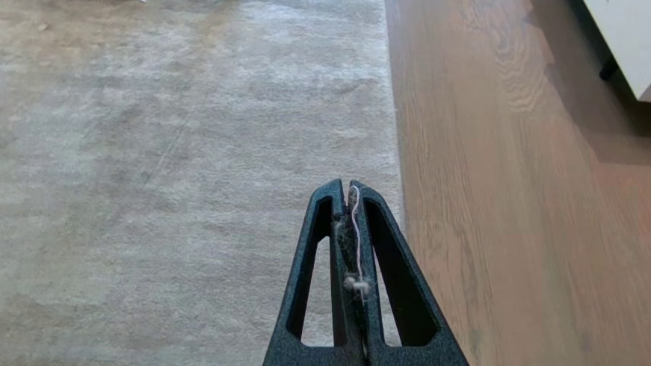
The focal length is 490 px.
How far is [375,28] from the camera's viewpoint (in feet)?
4.338

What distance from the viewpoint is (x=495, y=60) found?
4.194ft

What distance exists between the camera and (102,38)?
3.914 feet

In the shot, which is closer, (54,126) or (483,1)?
(54,126)

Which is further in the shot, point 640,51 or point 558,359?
point 640,51

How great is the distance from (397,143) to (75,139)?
66.2 centimetres

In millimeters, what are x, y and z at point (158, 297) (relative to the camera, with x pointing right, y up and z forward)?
(-272, -187, 772)

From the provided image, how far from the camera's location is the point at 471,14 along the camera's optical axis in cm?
141.0

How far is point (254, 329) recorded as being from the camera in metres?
0.750

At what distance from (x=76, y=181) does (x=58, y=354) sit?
34.3 cm

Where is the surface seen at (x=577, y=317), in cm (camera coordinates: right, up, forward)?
(42.4, -22.8, 82.2)

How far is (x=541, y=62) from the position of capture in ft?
4.239

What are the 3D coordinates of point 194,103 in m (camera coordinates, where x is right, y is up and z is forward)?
(-0.287, 0.172, 1.074)

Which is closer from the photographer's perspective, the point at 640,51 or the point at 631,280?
the point at 631,280

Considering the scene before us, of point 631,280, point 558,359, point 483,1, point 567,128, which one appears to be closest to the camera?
point 558,359

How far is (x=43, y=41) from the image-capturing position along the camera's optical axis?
116.6cm

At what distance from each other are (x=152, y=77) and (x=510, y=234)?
834 millimetres

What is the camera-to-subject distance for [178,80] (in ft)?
3.663

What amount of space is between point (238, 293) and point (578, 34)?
118.8 centimetres

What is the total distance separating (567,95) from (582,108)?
0.051 m

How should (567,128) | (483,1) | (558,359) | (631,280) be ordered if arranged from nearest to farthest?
1. (558,359)
2. (631,280)
3. (567,128)
4. (483,1)

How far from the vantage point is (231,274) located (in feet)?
2.657

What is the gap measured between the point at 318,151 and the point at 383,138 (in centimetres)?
14.5
